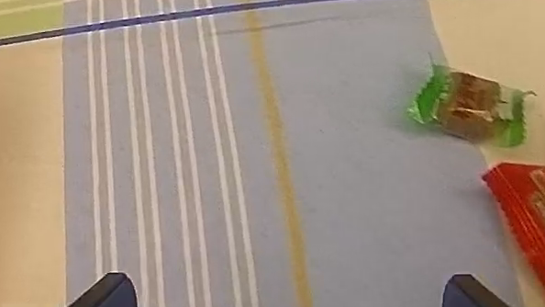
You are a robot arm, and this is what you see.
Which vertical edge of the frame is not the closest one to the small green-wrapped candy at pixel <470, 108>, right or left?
left
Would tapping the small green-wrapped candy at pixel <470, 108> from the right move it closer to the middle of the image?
yes
